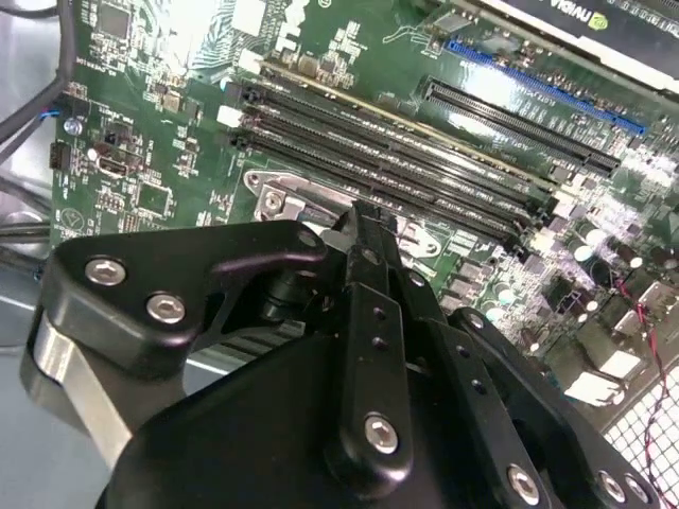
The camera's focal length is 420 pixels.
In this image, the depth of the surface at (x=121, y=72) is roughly 184 mm.
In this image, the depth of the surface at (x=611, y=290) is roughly 196 mm.
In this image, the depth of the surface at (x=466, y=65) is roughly 173 mm.
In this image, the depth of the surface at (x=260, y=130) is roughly 189 mm.
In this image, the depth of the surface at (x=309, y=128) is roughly 188 mm.
